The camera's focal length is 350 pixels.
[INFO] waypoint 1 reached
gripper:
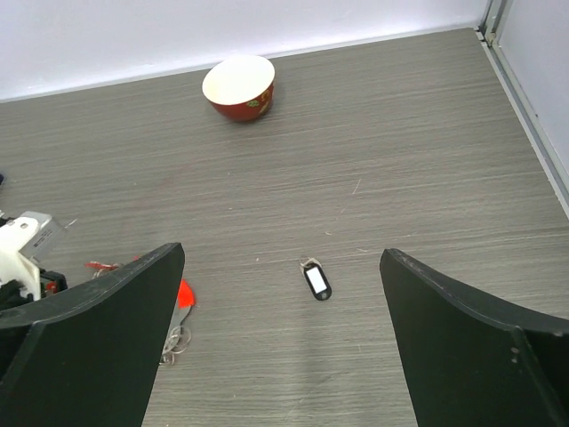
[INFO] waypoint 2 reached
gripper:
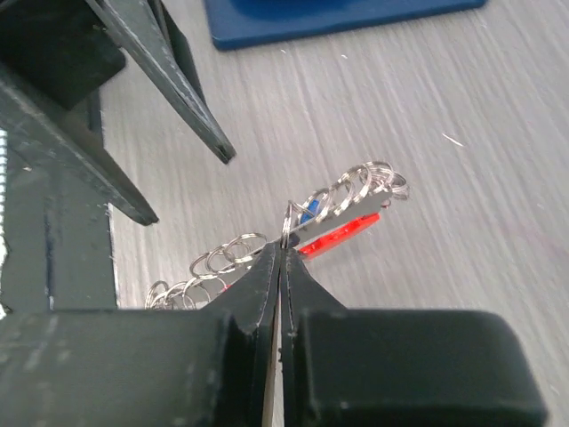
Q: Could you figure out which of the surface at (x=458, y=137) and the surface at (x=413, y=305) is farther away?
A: the surface at (x=458, y=137)
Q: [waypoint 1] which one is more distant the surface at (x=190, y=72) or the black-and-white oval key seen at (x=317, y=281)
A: the surface at (x=190, y=72)
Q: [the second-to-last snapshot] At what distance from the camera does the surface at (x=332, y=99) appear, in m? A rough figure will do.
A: 0.57 meters
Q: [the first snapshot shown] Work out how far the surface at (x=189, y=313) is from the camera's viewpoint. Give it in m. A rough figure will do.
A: 0.42 meters
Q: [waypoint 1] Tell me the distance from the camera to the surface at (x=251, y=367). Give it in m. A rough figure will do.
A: 0.38 meters
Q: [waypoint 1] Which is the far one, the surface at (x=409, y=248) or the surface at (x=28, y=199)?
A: the surface at (x=28, y=199)
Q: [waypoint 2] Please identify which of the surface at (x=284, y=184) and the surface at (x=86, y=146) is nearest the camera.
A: the surface at (x=86, y=146)
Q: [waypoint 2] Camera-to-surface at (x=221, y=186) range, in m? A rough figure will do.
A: 0.36 meters
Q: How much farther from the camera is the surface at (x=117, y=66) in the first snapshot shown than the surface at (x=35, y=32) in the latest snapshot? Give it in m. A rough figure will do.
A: 0.57 meters
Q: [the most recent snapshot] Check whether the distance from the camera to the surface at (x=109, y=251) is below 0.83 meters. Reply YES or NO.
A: YES
